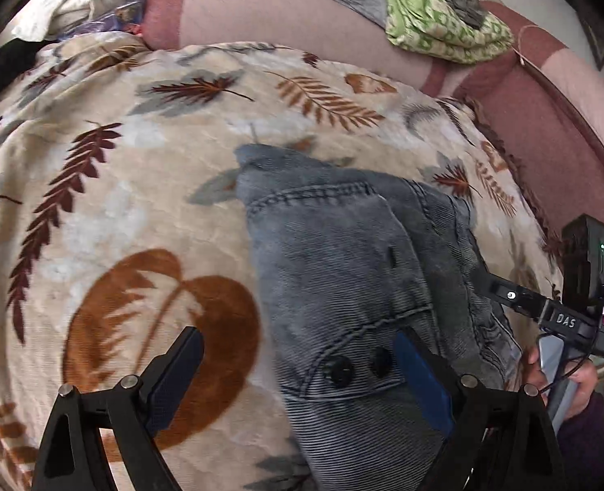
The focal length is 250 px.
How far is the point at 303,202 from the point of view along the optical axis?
0.140 metres

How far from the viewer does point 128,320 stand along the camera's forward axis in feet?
0.372

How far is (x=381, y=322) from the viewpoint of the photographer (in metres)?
0.109

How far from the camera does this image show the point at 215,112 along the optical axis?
0.233 meters

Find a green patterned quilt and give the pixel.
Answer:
(441, 29)

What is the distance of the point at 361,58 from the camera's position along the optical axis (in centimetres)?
46.3

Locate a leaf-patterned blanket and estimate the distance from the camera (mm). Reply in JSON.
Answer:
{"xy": [143, 208], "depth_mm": 156}

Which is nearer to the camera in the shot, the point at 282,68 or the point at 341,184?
the point at 341,184

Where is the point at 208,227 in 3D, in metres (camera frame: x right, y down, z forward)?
(-0.064, -0.013, 0.165)

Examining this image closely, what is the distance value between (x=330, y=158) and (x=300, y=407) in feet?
0.736

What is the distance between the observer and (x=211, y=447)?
0.090m

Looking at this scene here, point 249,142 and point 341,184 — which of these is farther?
point 249,142

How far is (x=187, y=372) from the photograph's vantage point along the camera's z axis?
87mm

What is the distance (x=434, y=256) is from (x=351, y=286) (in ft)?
0.184

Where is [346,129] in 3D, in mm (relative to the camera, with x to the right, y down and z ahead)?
(56, -144, 284)

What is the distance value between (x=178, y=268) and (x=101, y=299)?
0.184 ft

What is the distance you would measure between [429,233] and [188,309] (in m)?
0.152

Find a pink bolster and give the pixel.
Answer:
(282, 21)

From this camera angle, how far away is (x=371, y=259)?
12.2cm

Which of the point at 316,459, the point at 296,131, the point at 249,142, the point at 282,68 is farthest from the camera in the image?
the point at 282,68
